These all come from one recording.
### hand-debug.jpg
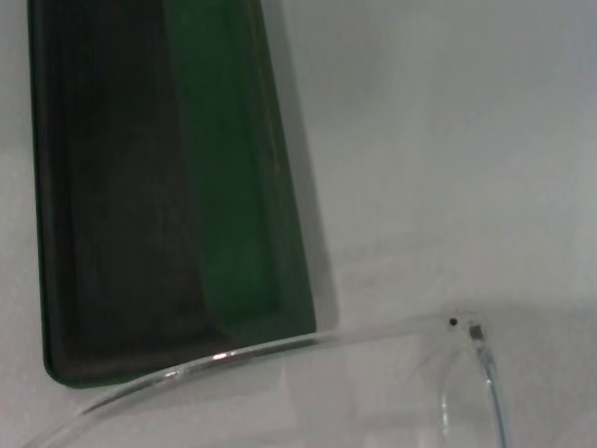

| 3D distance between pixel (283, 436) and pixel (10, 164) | 5.3 in |
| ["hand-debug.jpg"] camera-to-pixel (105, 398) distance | 8.8 in |
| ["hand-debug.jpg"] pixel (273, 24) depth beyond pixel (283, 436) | 2.0 in |
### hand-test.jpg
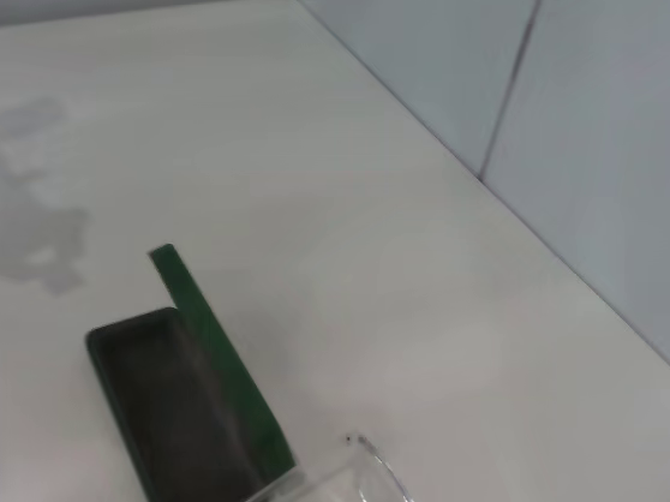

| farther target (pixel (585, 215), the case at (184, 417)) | pixel (585, 215) |
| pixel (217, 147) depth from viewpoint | 27.2 in |
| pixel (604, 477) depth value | 19.0 in |
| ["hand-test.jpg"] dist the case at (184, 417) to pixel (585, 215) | 13.5 in |
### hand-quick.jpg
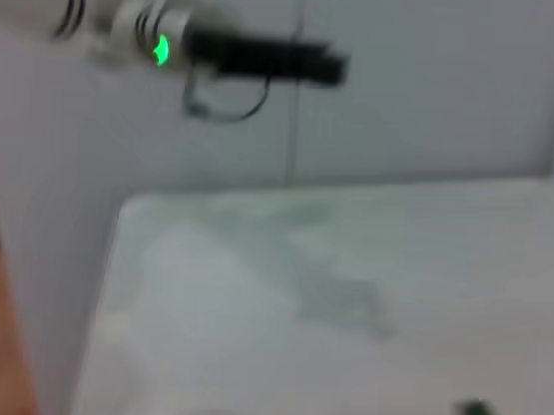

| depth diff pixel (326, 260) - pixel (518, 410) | 8.3 in |
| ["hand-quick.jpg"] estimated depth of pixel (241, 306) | 24.7 in |
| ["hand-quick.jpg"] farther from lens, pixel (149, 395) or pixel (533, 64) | pixel (533, 64) |
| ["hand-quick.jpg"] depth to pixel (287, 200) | 33.7 in |
